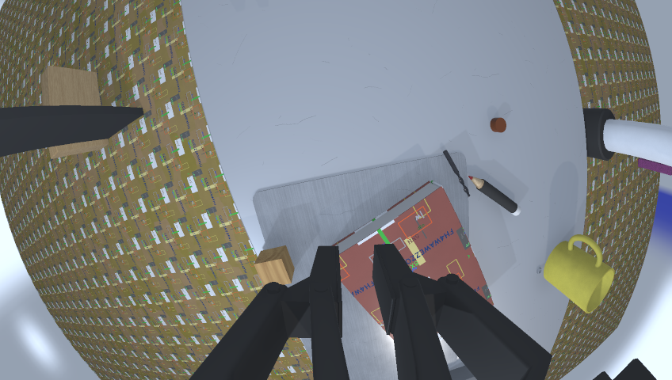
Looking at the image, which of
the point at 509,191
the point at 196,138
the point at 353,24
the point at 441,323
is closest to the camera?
the point at 441,323

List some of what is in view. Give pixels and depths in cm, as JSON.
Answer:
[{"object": "cap", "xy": [498, 124], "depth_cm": 23.8}, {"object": "cube", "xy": [275, 266], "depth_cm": 24.3}, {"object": "mug", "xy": [579, 273], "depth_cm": 22.8}, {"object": "marker", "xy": [496, 195], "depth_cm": 25.2}, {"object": "book", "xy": [418, 241], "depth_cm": 24.3}]

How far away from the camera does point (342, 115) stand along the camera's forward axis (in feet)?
0.80

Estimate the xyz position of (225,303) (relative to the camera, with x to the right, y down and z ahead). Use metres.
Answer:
(-0.703, 0.724, 1.376)

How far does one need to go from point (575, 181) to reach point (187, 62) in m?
1.54

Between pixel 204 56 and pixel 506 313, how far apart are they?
22.43 inches

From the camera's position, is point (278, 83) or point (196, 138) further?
point (196, 138)

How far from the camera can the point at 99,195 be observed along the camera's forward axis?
46.35 inches

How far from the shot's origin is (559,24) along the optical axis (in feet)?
0.69

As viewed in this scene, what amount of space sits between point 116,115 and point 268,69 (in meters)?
1.25

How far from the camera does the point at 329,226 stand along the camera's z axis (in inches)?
10.52

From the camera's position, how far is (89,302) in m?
1.40

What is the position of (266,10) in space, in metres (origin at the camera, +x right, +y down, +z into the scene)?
(-0.074, -0.191, 0.212)

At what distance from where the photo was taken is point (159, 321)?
1423 millimetres

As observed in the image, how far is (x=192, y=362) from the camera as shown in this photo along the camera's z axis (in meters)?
1.54

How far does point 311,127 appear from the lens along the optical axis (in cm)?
24.4

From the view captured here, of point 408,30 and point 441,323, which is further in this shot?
point 408,30

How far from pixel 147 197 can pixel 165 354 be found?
1.51 metres
